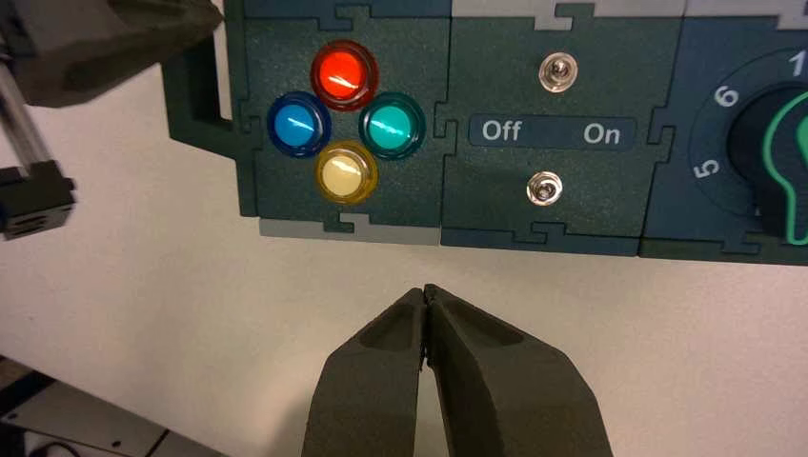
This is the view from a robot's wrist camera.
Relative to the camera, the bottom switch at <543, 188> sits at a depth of 7.8 in.
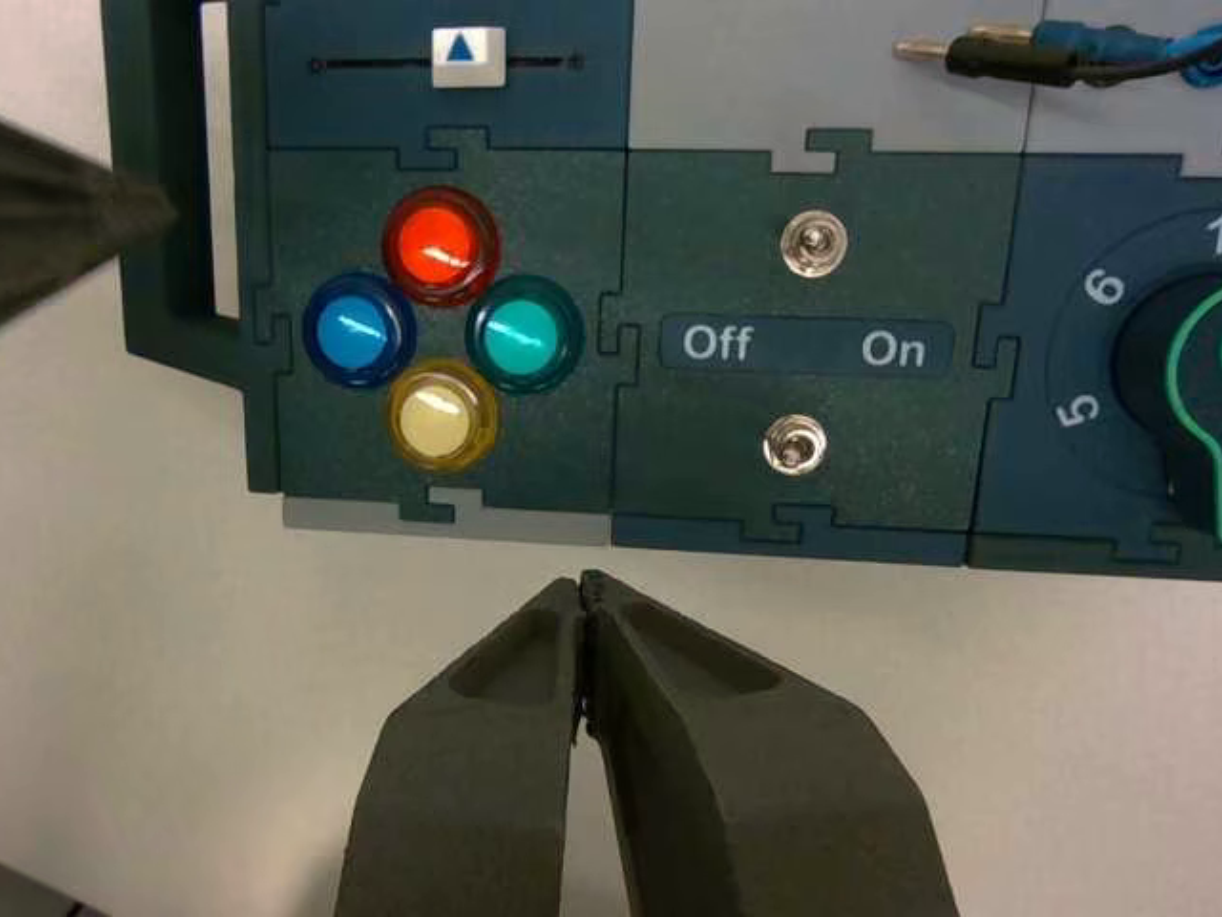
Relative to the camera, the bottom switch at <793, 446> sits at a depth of 8.8 in.
